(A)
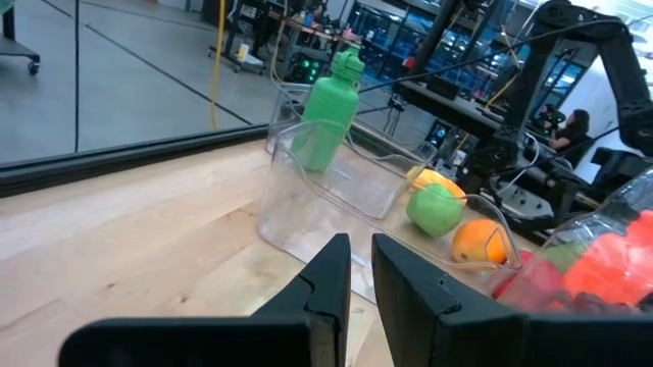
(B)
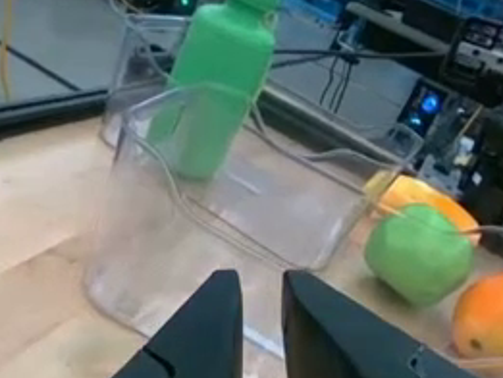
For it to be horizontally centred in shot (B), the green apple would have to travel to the left.
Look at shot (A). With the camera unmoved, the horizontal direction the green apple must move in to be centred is left.
